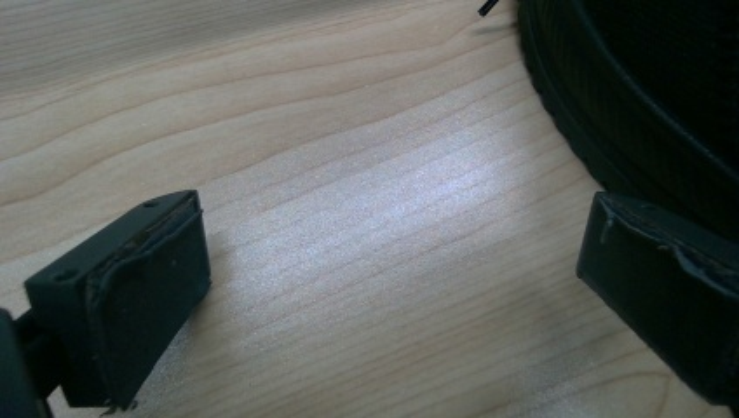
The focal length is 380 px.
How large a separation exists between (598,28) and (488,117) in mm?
39

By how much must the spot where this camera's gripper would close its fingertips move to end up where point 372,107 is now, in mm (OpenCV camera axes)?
(-4, -28, 15)

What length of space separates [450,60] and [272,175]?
0.075m

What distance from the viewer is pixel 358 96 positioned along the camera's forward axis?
123 millimetres

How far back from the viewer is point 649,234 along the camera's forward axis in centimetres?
6.8

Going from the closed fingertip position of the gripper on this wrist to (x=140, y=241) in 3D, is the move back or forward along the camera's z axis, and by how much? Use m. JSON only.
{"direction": "back", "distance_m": 0.043}

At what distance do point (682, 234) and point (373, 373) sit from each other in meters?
0.070

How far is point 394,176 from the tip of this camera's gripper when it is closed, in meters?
0.008

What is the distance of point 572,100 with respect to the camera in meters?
0.121

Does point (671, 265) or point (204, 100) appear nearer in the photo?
point (671, 265)

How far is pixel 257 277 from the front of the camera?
98mm

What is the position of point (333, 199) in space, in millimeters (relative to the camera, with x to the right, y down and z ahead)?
(-10, -3, 109)

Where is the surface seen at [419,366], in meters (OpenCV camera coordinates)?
(0.012, 0.039, 0.094)

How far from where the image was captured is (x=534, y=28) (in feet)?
0.436

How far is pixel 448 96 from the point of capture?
0.418 ft

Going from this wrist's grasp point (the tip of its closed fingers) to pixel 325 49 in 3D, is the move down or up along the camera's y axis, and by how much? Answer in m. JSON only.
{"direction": "up", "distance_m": 0.050}

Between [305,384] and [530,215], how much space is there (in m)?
0.079

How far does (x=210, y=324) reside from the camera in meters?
0.093

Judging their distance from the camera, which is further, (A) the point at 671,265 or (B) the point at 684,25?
(B) the point at 684,25

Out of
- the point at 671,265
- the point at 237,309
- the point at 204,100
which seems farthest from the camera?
the point at 204,100

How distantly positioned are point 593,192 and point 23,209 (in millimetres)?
163

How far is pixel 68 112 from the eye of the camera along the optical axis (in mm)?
110

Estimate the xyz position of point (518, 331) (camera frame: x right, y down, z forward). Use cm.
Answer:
(4.0, 3.3, 10.0)

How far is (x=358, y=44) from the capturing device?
0.132 meters

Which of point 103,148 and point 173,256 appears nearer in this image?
point 173,256

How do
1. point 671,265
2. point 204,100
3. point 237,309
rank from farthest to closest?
1. point 204,100
2. point 237,309
3. point 671,265

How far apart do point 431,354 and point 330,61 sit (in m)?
0.097
